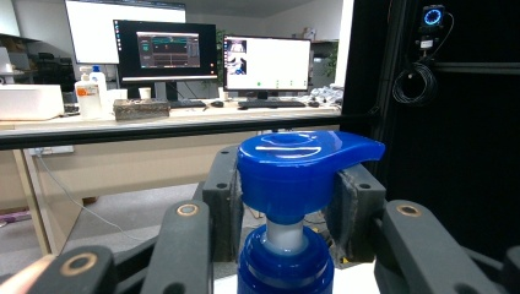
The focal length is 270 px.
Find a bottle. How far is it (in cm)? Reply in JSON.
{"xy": [87, 88], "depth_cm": 121.7}
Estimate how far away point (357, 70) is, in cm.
122.3
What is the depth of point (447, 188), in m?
1.116
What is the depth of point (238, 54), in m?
1.700
